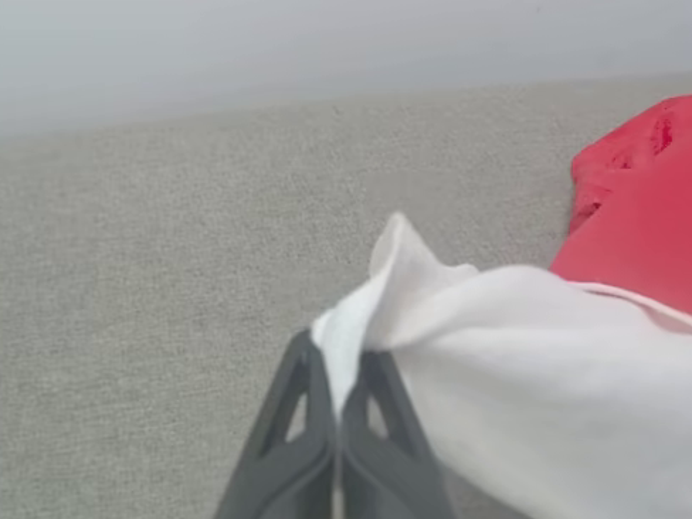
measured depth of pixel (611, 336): 11.8 centimeters
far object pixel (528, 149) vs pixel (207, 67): pixel (207, 67)
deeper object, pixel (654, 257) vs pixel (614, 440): pixel (654, 257)
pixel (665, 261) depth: 29.5 centimeters
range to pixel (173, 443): 25.7 centimeters
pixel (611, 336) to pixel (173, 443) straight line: 18.6 centimeters
